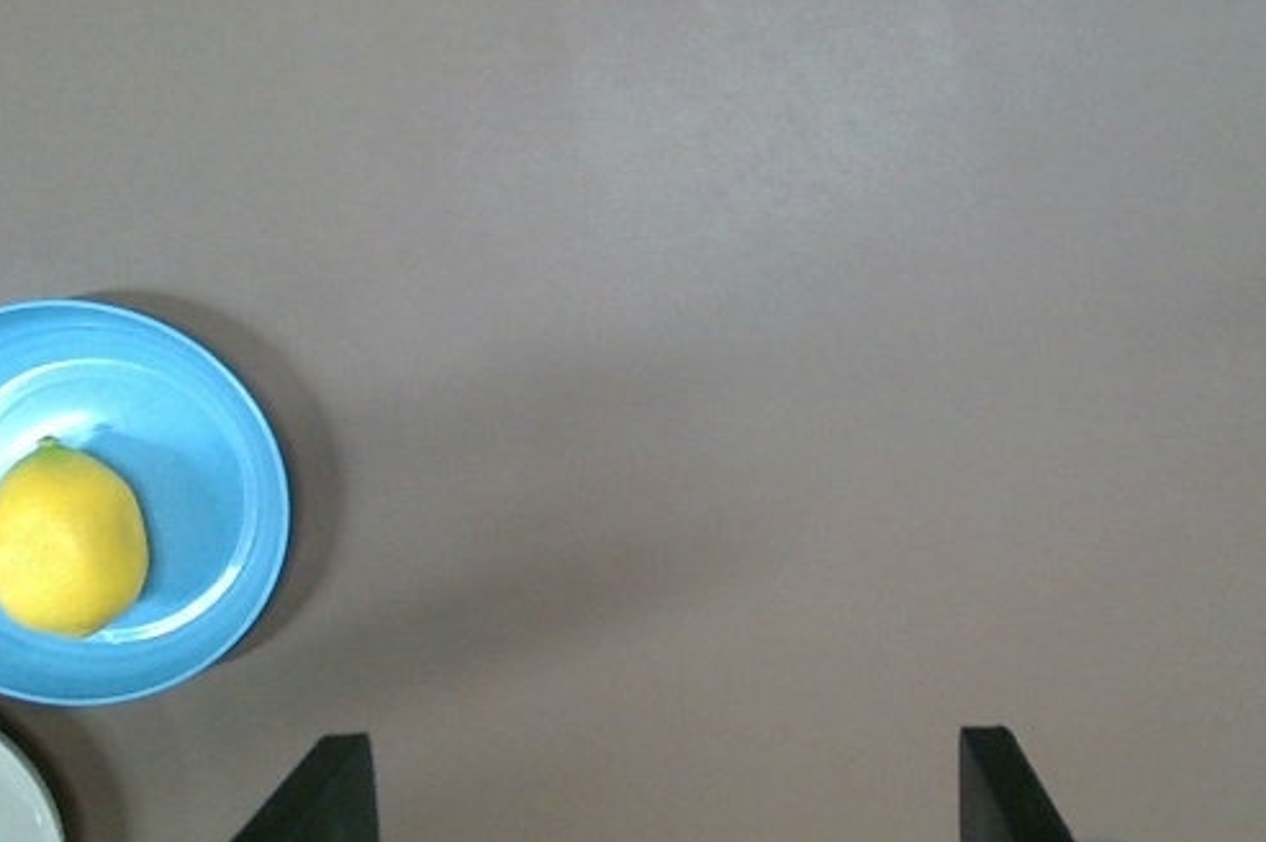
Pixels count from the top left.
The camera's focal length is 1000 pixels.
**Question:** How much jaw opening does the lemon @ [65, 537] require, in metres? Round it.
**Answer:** 0.08 m

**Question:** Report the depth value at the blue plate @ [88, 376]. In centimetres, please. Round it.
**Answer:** 48 cm

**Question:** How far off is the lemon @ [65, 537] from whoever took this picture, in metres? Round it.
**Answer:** 0.43 m

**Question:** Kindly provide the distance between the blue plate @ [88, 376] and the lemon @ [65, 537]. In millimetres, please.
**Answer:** 88 mm

